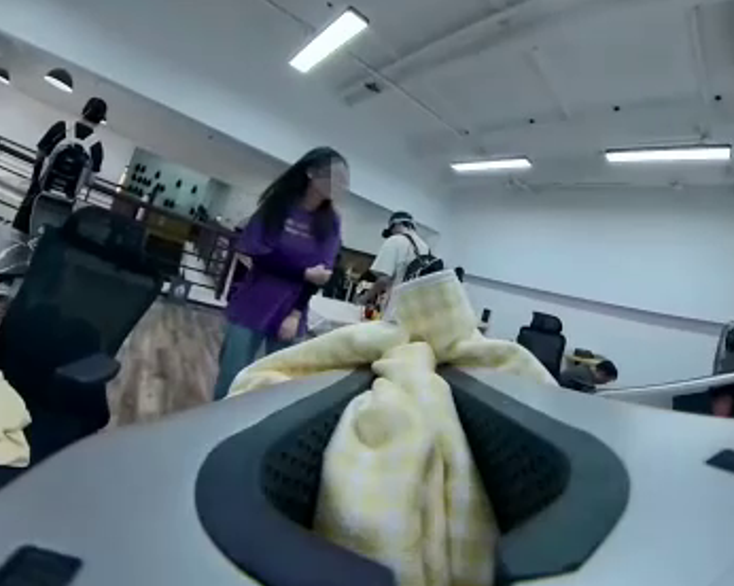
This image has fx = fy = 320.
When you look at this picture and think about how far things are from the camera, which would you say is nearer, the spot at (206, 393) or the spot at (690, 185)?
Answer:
That's the spot at (206, 393).
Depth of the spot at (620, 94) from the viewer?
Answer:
It's roughly 2.55 m from the lens.
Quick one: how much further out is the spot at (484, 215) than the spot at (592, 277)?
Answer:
Estimated 1.99 m.
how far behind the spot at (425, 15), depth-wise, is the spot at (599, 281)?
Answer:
Roughly 1.79 m.
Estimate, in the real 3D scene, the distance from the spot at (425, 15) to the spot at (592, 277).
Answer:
Straight line: 4.71 m.
